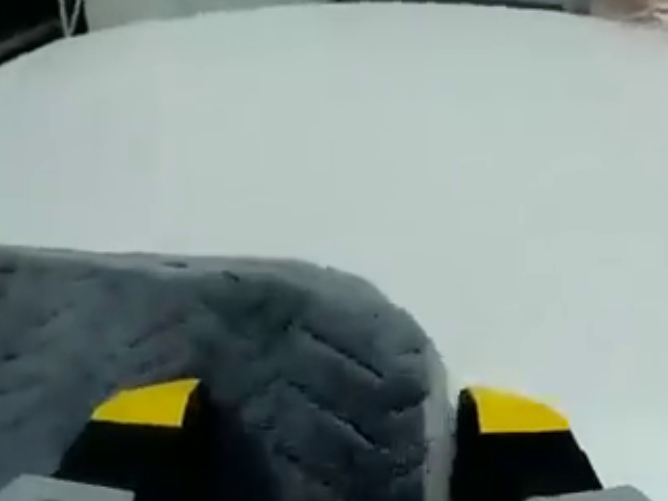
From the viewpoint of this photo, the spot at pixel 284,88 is 38.3 centimetres away.
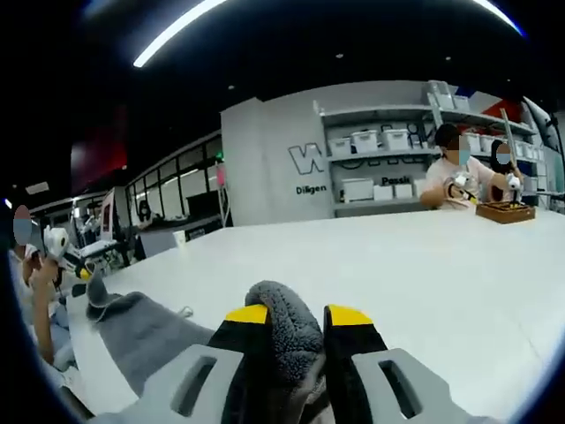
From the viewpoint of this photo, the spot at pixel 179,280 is 45.5 centimetres away.
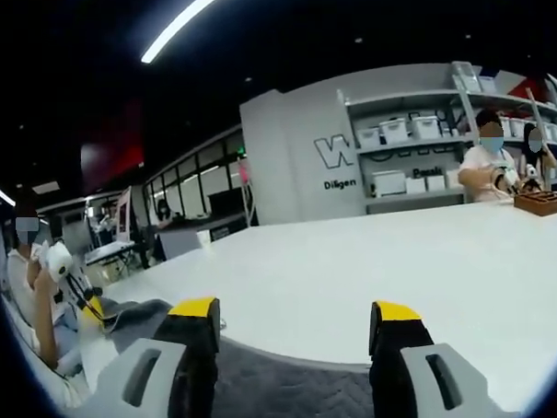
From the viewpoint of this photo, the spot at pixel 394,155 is 222.0 centimetres away.
